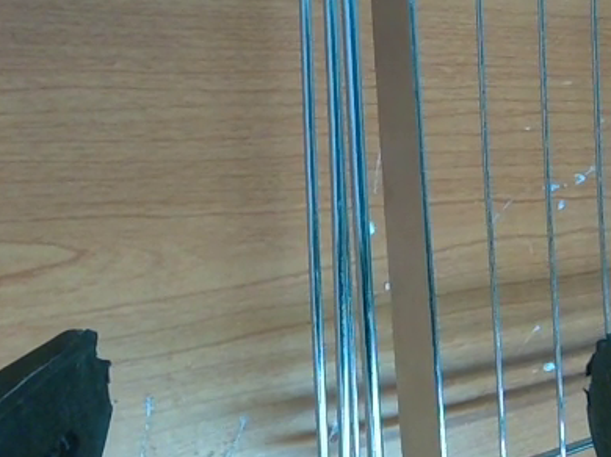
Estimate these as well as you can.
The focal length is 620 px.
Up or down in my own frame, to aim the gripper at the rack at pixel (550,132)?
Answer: Down
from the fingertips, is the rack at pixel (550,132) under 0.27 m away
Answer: Yes
